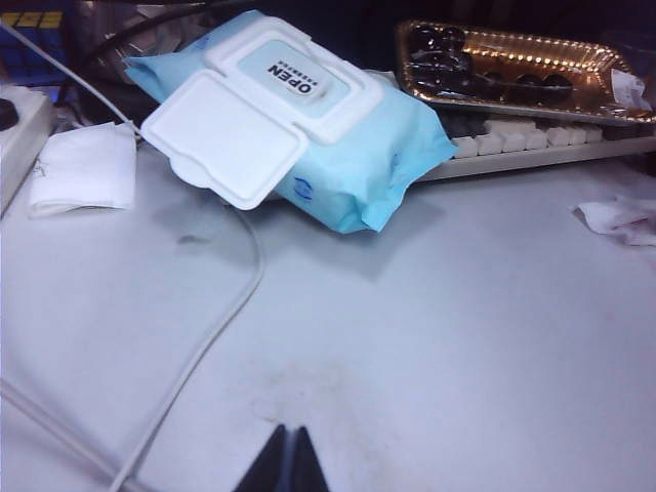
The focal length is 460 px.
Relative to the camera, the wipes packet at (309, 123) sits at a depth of 30.1 cm.
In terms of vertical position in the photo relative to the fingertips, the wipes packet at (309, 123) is further up.
